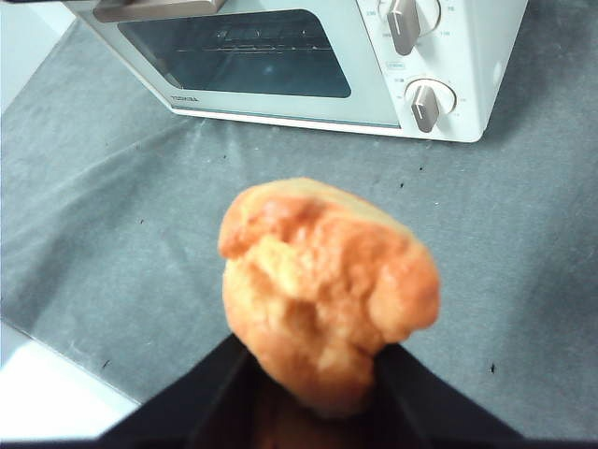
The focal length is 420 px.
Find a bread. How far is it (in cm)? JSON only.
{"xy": [327, 291], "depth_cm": 8.6}
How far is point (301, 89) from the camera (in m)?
0.382
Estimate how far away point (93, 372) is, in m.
0.417
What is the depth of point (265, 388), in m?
0.098
